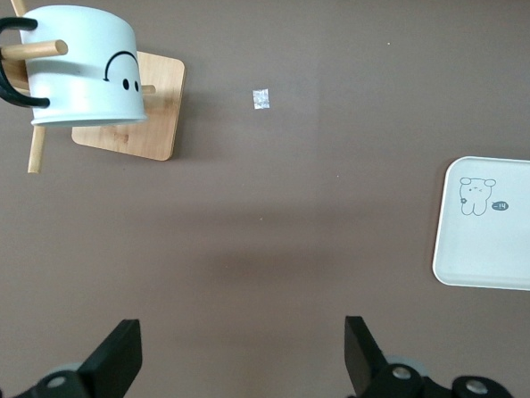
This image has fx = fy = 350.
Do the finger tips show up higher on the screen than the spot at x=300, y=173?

No.

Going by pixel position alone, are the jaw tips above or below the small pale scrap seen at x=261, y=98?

Below.

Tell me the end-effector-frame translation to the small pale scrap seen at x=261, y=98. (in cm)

0.1 centimeters right; 18.1 centimeters up; 40.3 centimeters forward.

